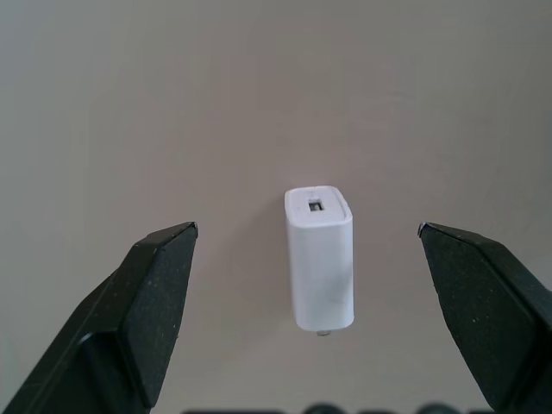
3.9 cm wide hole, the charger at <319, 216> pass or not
yes
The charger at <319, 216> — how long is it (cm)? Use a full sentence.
The physical length of the charger at <319, 216> comes to roughly 6.0 cm.
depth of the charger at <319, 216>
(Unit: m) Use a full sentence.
The distance from the camera to the charger at <319, 216> is 0.122 m.
